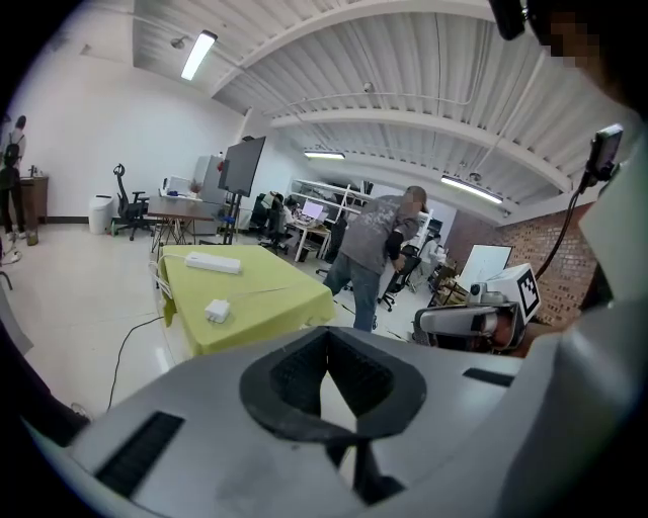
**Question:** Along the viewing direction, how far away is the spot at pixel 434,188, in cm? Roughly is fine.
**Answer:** 298 cm

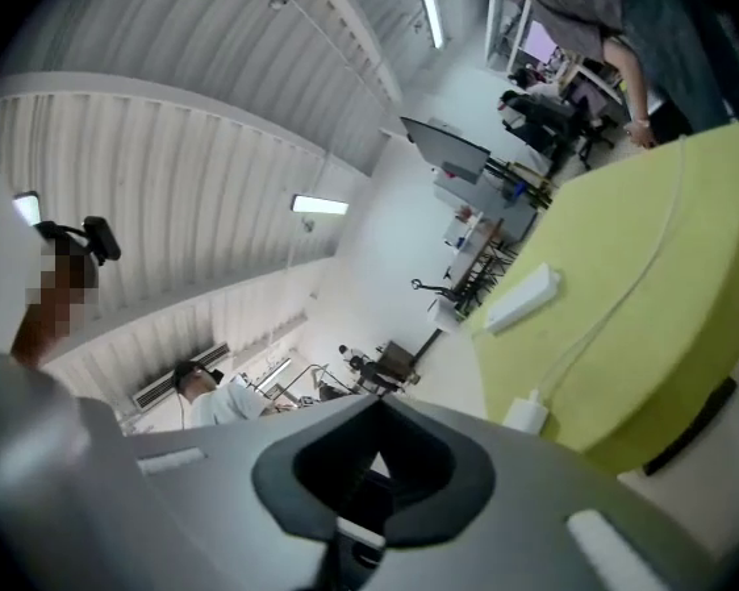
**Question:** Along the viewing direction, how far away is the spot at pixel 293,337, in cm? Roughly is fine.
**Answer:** 497 cm

